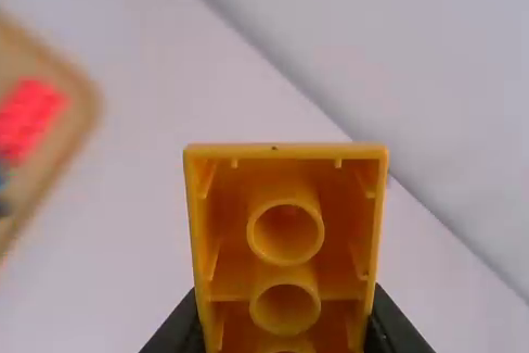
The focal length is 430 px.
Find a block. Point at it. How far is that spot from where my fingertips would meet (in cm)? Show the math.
Where the fingertips would meet: at (290, 307), depth ≈ 9.5 cm
Block: at (286, 215), depth ≈ 8.1 cm
Ahead = object depth − fingertip depth = 8.1 − 9.5 = -1.4 cm
Right of the fingertips ≈ -0.1 cm
Down from the fingertips ≈ -2.3 cm
Straight-line distance = √(ahead² + right² + down²) = √((-1.4)² + (-0.1)² + (-2.3)²) = 2.7 cm
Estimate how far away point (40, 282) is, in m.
0.28
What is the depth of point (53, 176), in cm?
30.8
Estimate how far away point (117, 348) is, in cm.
30.1
